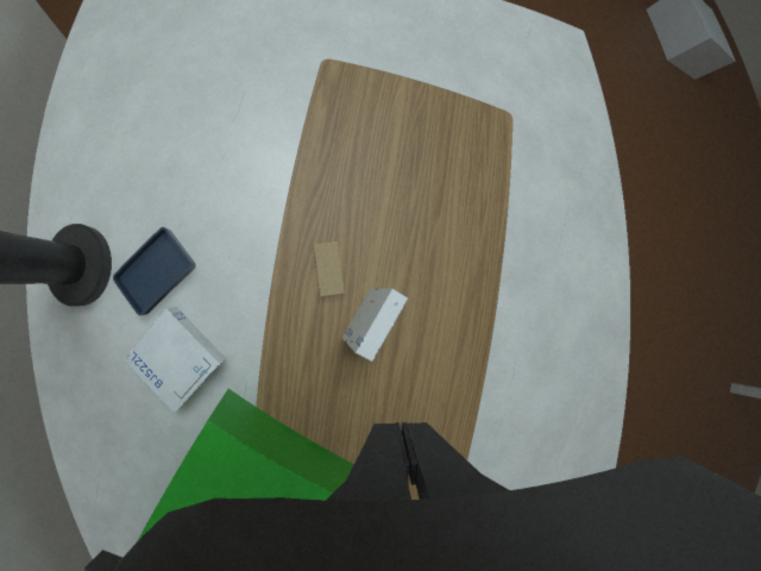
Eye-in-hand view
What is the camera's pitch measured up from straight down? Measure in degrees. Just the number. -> 13
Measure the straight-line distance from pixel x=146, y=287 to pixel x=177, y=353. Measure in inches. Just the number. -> 3
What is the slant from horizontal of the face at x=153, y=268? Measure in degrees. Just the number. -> 0
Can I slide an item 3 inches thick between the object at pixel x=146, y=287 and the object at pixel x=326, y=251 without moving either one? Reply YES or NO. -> YES.
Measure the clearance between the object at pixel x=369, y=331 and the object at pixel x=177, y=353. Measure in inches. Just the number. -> 5
